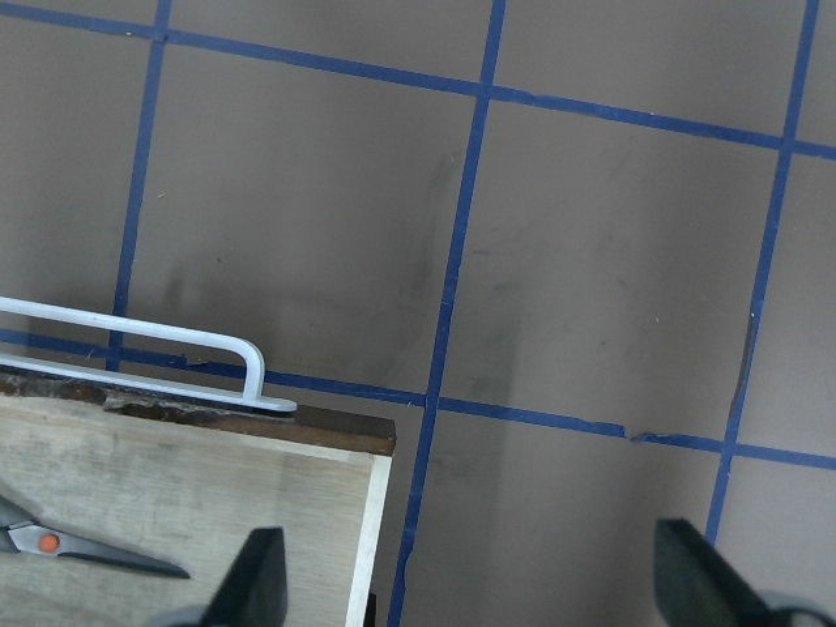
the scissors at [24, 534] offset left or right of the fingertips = 0.24 m to the left
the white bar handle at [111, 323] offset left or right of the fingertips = 0.17 m to the left
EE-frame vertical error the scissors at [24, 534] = 0.09 m down
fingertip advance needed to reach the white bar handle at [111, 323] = 0.16 m
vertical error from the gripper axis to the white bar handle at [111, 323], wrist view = 0.04 m up
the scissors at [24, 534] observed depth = 0.34 m
